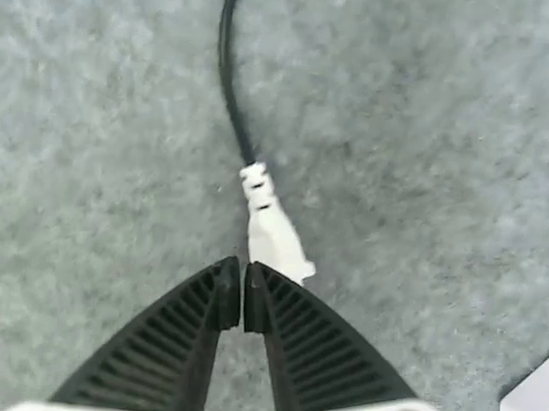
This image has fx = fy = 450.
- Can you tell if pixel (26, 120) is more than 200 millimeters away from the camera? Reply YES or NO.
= NO
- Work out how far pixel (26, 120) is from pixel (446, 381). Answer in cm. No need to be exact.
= 18
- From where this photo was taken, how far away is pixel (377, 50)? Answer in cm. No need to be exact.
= 16
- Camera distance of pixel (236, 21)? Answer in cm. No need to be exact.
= 15
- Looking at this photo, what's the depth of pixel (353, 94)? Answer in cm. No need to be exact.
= 16
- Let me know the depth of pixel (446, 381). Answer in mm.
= 177
